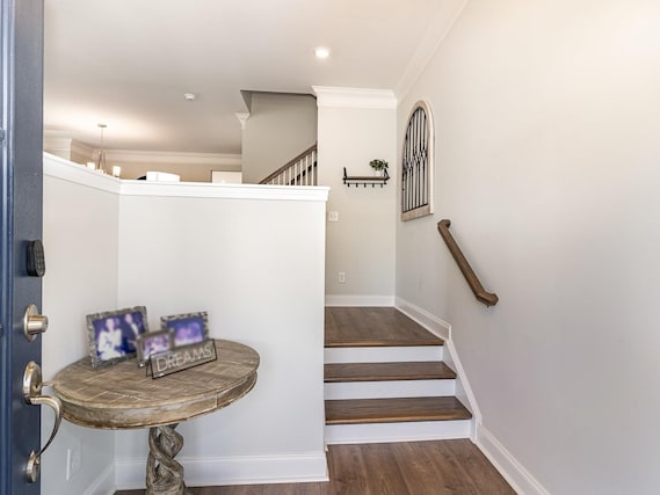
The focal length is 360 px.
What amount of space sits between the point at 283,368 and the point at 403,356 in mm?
1109

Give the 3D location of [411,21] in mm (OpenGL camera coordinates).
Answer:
(597, 1656, -2653)

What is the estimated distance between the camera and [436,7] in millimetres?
2482

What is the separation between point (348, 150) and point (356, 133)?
197 millimetres

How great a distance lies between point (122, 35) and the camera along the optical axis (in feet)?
9.83

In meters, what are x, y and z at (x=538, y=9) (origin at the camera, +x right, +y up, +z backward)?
(0.93, 1.06, -1.59)

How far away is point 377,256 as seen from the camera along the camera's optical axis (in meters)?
4.03

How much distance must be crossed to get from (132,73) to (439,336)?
382 centimetres

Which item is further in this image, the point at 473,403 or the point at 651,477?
the point at 473,403

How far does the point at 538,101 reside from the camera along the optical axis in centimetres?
158

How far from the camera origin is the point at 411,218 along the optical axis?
11.0 ft

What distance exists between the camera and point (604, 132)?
4.01 feet

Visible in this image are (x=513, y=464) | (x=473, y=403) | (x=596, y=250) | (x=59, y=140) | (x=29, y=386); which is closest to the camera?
(x=29, y=386)

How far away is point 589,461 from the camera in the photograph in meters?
1.27

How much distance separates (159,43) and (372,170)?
2262 mm

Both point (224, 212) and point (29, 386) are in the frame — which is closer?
point (29, 386)

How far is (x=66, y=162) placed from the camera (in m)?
1.35

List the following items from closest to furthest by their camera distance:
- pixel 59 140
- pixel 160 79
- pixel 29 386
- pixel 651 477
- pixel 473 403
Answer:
1. pixel 29 386
2. pixel 651 477
3. pixel 473 403
4. pixel 160 79
5. pixel 59 140

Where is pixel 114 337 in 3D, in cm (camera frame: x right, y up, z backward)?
(-81, -34, -141)

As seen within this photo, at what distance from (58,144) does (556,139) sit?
7378 millimetres

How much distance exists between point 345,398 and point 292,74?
2961mm

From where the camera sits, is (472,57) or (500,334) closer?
(500,334)

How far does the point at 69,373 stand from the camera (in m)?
1.31
